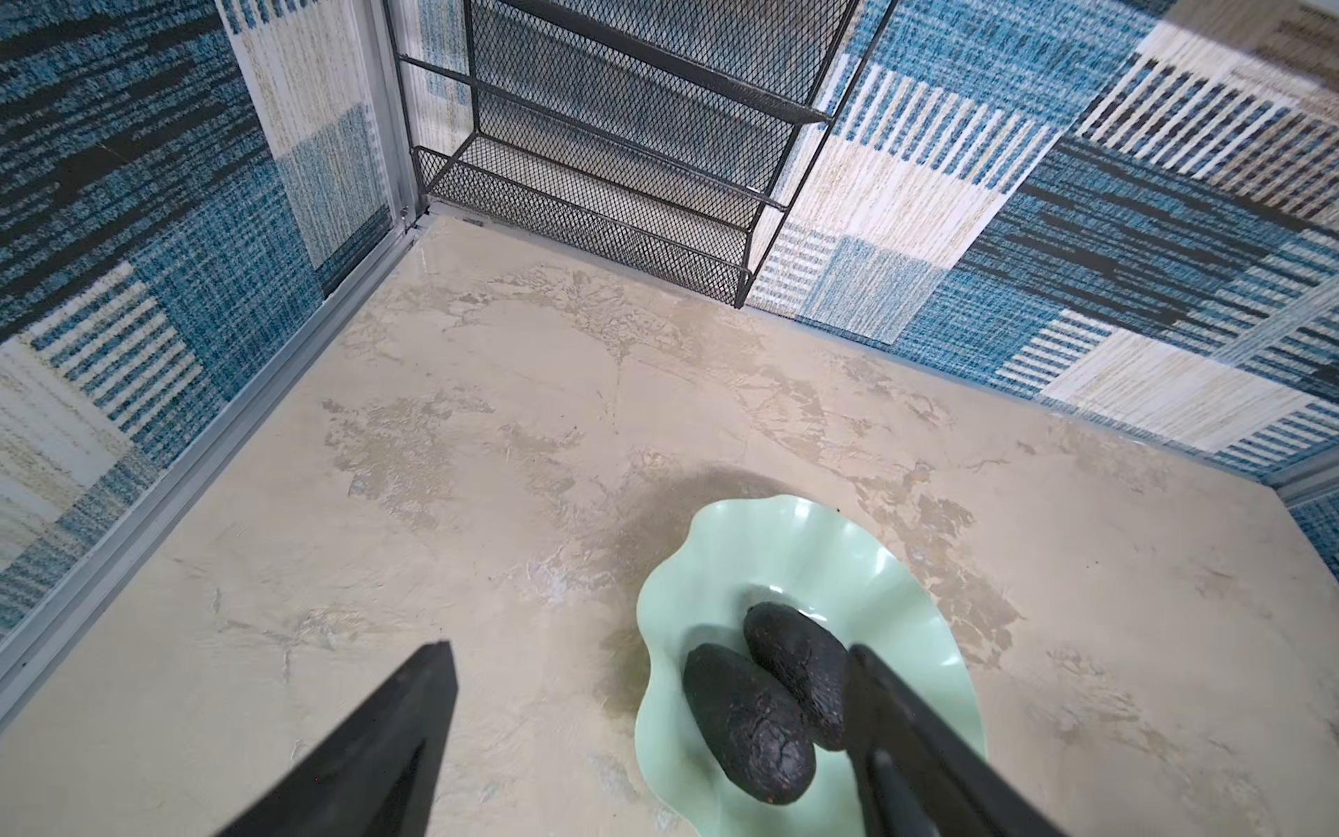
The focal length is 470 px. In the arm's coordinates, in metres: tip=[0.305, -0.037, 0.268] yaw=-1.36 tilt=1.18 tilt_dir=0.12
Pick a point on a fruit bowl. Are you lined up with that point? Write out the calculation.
Fruit bowl: pixel (723, 537)
Spot straight below the gripper: (549, 779)
Gap right in the image ≈ 0.106 m
Gap up in the image ≈ 0.131 m
Image right, in the arm's axes = (cos(yaw), sin(yaw)) = (cos(-1.36), sin(-1.36)) = (0.209, -0.978)
Image up, in the arm's axes = (-sin(yaw), cos(yaw)) = (0.978, 0.209)
Move = gap right × image right + gap up × image up = 0.106 × (0.209, -0.978) + 0.131 × (0.978, 0.209) = (0.150, -0.076) m
New position = tip + move = (0.305, -0.037) + (0.150, -0.076) = (0.455, -0.113) m
Length of the move = √(0.150² + (-0.076)²) = 0.168 m
Lined up (within 0.02 m)? 0.168 ≥ 0.02, so no
